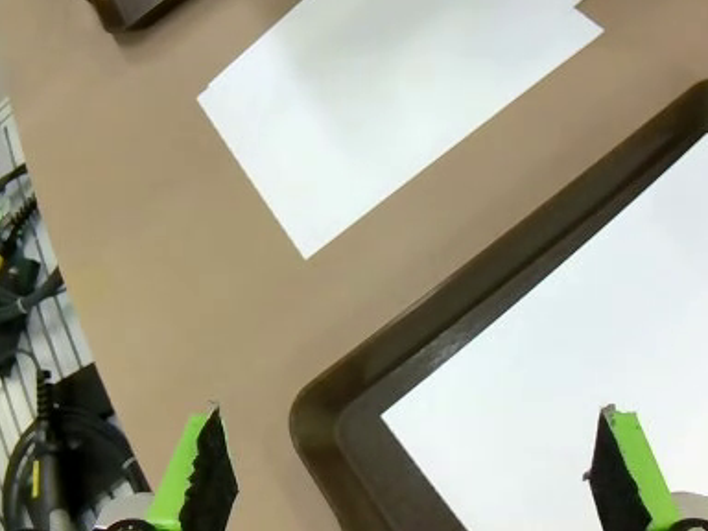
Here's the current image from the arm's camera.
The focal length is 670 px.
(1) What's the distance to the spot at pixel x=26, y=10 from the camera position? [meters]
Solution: 0.762m, roughly.
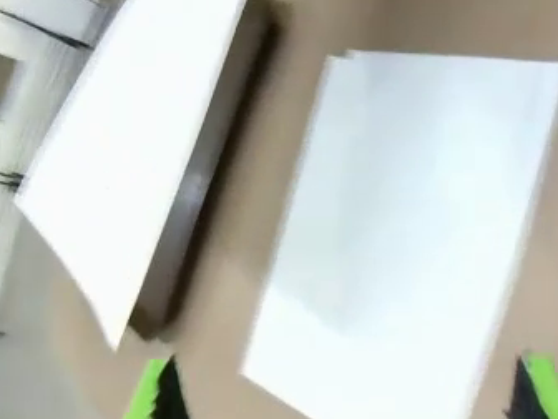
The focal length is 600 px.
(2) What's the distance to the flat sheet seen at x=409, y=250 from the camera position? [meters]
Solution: 0.419m, roughly.
